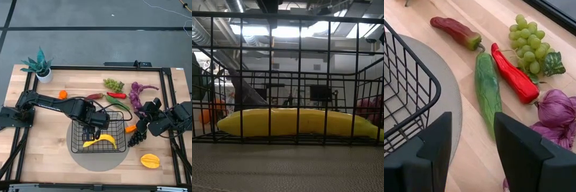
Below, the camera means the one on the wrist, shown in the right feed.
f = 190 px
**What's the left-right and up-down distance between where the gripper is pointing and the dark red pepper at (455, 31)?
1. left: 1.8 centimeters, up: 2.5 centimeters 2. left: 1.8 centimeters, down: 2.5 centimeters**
1

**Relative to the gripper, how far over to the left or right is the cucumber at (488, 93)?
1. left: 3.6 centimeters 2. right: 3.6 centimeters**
2

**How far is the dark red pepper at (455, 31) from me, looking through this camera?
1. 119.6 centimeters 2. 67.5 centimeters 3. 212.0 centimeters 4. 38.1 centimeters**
4

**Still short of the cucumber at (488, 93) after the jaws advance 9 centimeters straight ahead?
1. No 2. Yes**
2

